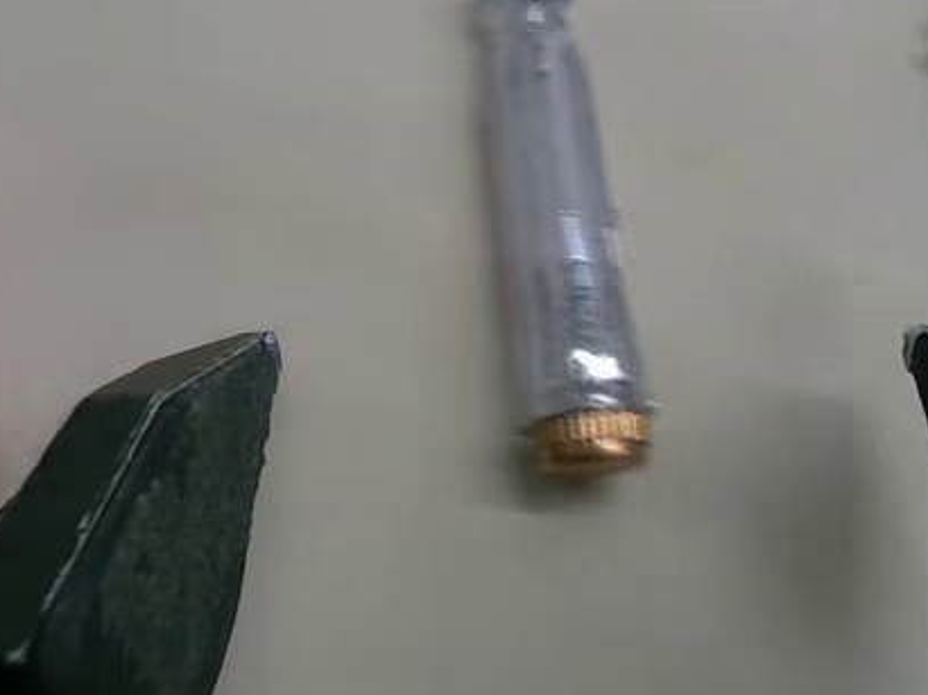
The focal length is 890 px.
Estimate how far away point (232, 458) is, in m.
0.08
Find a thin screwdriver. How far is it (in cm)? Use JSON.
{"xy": [587, 406], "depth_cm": 10.6}
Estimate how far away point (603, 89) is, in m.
0.13
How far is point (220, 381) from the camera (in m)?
0.08
